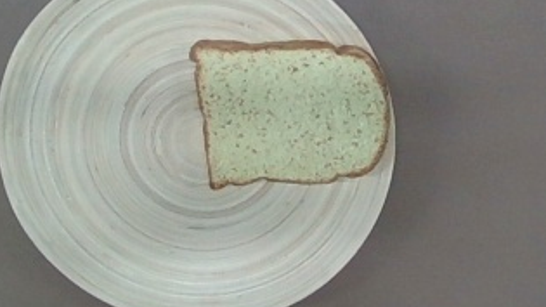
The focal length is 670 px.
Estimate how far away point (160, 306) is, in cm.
55.0
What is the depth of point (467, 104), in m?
0.55
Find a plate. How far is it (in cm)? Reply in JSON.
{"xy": [99, 118], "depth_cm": 52.3}
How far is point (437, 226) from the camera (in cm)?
58.1
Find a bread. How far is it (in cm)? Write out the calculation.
Position in the image: (297, 111)
Opposite edges: (202, 114), (389, 105)
Apparent span = √((389 − 202)² + (114 − 105)²) = 187 px
Real span ≈ 14.1 cm
Depth = focal length × real span ÷ apparent span = 670 × 14.1 ÷ 187 = 50.5 cm
